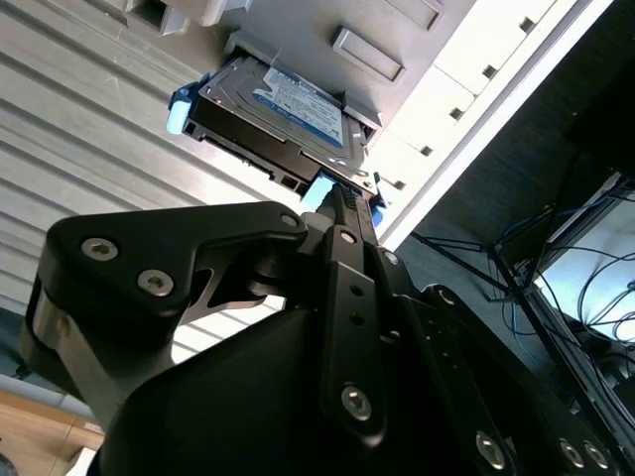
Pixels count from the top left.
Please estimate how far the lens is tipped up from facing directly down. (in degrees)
33

